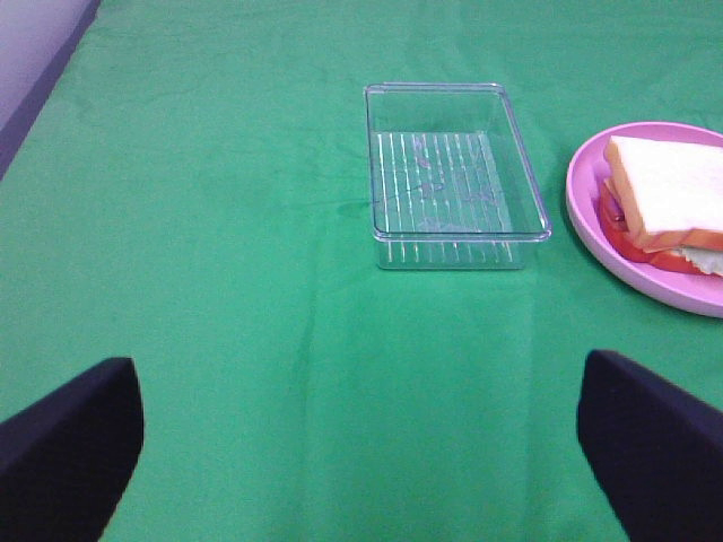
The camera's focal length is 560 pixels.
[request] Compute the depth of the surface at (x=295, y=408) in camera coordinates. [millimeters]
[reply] Roughly 371 millimeters.
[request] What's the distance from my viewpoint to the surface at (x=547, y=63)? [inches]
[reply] Roughly 25.3 inches.
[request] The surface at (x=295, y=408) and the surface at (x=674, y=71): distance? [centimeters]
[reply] Roughly 57.3 centimeters.
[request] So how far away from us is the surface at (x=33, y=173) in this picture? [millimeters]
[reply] Roughly 500 millimeters.
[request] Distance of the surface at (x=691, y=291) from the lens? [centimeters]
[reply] Roughly 43.6 centimeters.
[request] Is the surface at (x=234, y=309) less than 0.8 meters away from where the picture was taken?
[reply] Yes.
